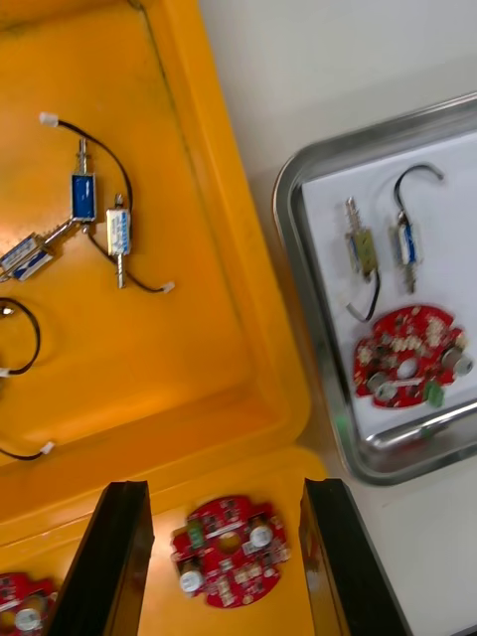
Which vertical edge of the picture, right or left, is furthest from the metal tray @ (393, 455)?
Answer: left
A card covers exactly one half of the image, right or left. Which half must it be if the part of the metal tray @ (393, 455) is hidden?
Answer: right
